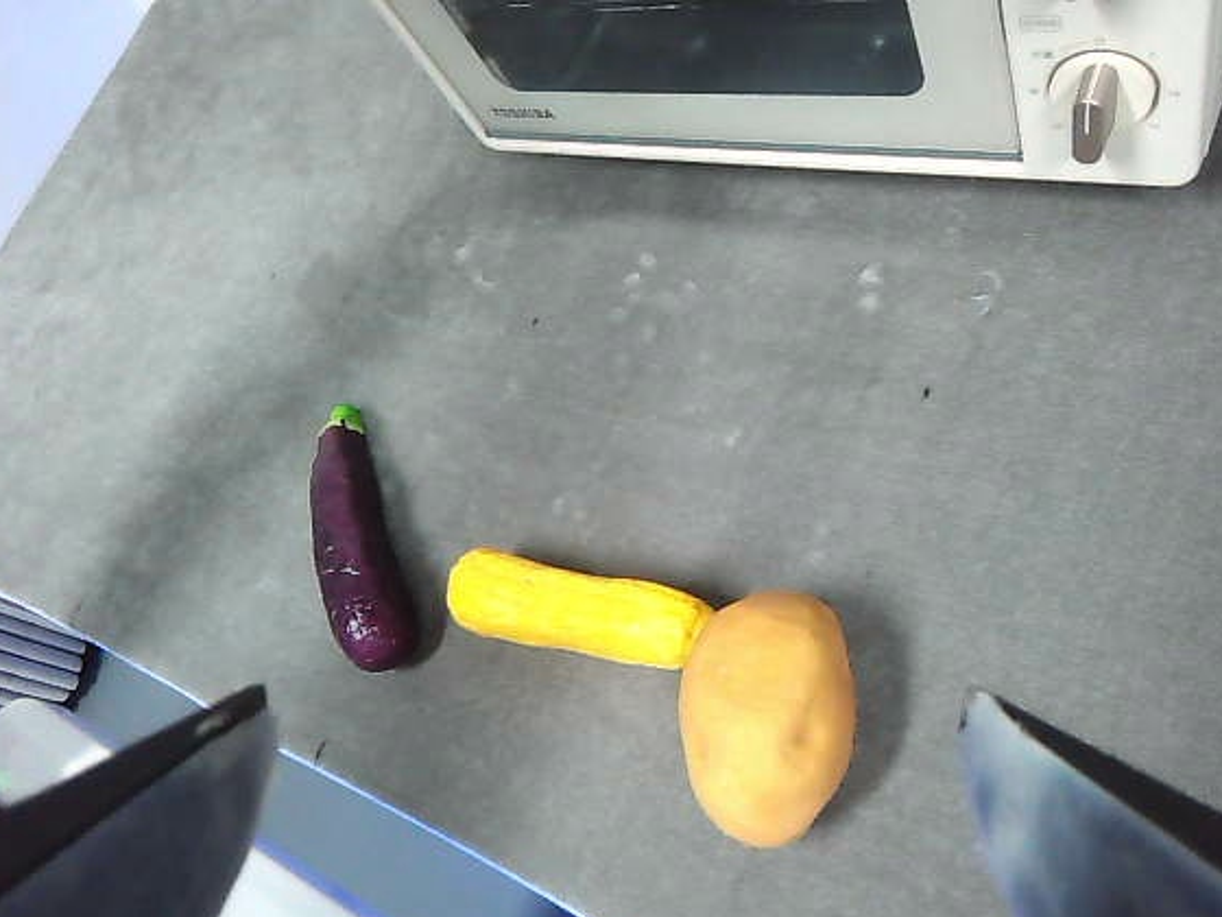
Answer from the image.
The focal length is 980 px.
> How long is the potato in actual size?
roughly 9.0 cm
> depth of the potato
roughly 33.8 cm
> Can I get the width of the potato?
roughly 6.2 cm
